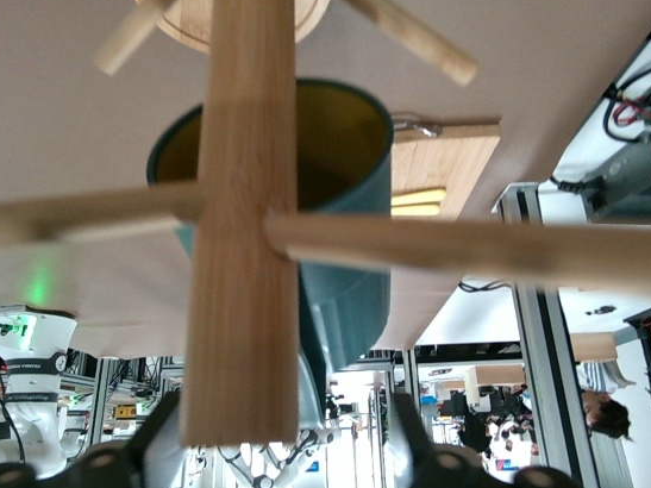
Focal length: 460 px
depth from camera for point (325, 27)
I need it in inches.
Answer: ~14.0 in
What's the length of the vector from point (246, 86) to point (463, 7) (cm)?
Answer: ~29.3 cm
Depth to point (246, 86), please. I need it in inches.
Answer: ~4.5 in
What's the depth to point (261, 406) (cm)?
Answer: ~8.7 cm
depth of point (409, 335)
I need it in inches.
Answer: ~59.3 in
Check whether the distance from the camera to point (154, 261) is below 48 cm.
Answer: No
